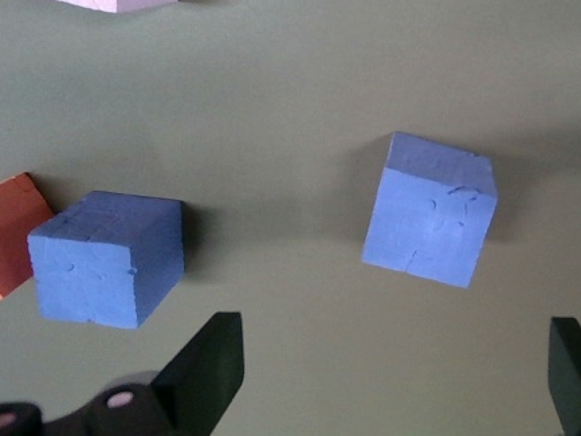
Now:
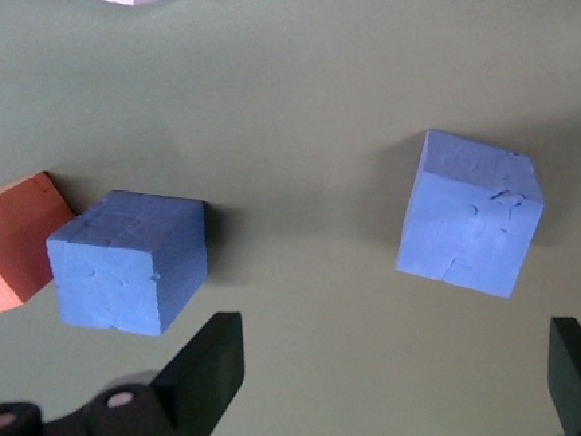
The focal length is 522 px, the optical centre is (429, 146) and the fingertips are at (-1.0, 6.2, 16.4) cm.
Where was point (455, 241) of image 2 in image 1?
[417, 234]
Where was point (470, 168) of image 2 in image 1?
[431, 166]
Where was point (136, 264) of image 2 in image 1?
[114, 259]
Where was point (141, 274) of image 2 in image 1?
[119, 268]
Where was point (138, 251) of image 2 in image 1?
[117, 246]
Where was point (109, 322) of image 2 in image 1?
[86, 316]
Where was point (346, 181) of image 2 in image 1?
[317, 181]
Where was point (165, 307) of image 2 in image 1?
[142, 301]
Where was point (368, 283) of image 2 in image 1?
[338, 278]
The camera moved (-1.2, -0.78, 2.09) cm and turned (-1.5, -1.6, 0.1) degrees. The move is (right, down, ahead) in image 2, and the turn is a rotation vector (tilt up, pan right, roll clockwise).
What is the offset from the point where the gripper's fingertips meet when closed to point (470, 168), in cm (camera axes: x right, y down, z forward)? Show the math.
Same point in image 1: (431, 166)
Lens distortion: small
Corrected for the turn = (431, 166) rotated by (1.5, 1.6, -0.1) degrees = (446, 152)
Parallax in x = 446 - 470 = -24 px
Pixels from centre = 446 - 429 = 17 px
Depth = (focal length * move right - pixels from centre * move ahead) / parallax = (522 * (-1.2) - 17 * 2.09) / (-24) = (-626.4 - 35.53) / (-24) = -661.93 / (-24) = 27.6 cm
Right of the camera = (x - centre x) * depth / focal length = (470 - 429) * 27.6 / 522 = 2.2 cm
Down from the camera = (y - centre y) * depth / focal length = (168 - 146) * 27.6 / 522 = 1.2 cm
From the fingertips = (right, down, depth) - fingertips = (2.2, 1.2, 27.6) - (-1.0, 6.2, 16.4) = (3.2, -5.0, 11.2) cm
Between the fingers? no
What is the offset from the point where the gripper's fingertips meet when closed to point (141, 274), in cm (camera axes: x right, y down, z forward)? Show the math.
Same point in image 1: (119, 268)
Lens distortion: small
Corrected for the turn = (119, 268) rotated by (1.5, 1.6, -0.1) degrees = (140, 252)
Parallax in y = 252 - 274 = -22 px
Pixels from centre = 252 - 146 = 106 px
Depth = (focal length * move down - pixels from centre * move ahead) / parallax = (522 * (-0.78) - 106 * 2.09) / (-22) = (-407.16 - 221.54) / (-22) = -628.7 / (-22) = 28.6 cm
Right of the camera ≈ -16.0 cm
Down from the camera ≈ 7.1 cm
From the fingertips = (right, down, depth) - fingertips = (-16.0, 7.1, 28.6) - (-1.0, 6.2, 16.4) = (-15.0, 0.9, 12.2) cm
Between the fingers? no
